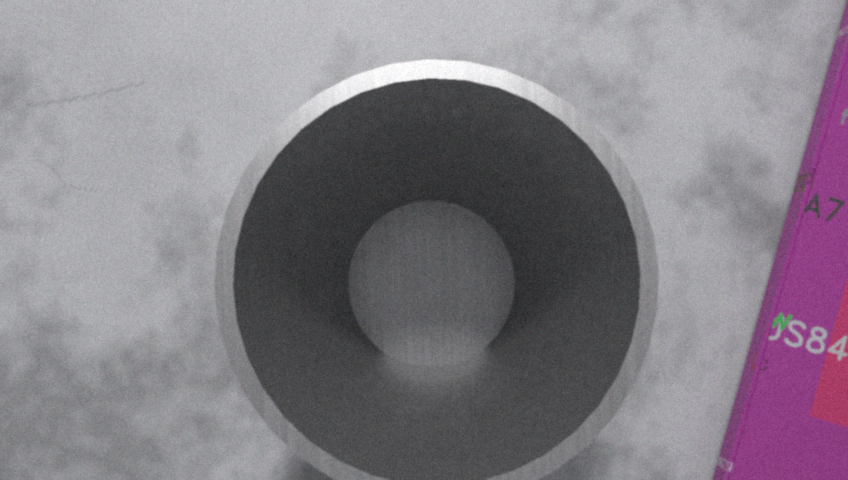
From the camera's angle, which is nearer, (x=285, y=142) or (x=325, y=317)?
(x=285, y=142)

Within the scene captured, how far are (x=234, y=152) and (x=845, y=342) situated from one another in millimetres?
170

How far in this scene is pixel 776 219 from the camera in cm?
26.1

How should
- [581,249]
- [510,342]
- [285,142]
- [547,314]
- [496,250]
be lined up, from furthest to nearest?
[496,250] → [510,342] → [547,314] → [581,249] → [285,142]

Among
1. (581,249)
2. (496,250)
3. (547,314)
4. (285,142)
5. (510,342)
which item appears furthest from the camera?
(496,250)

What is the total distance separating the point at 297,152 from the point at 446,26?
0.370ft

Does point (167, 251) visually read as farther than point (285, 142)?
Yes

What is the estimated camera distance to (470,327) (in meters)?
0.255

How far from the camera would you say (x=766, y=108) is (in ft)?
0.861

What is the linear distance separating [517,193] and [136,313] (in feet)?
0.374

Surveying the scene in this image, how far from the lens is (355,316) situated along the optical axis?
255mm

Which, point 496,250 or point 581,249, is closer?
point 581,249

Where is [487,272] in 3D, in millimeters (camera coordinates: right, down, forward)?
(17, 9, 256)

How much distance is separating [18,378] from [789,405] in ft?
0.672

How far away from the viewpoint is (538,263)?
0.226 metres

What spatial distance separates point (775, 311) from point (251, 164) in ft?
0.505

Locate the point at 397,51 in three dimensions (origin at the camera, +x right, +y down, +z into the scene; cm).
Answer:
(-0.7, -5.2, 26.3)

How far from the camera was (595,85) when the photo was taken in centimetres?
26.3

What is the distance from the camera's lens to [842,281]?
248mm

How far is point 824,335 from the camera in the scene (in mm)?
247

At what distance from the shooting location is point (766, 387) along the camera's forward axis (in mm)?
246

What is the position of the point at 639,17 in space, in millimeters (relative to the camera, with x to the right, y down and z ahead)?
(60, -62, 264)

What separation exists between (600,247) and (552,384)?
2.8 centimetres
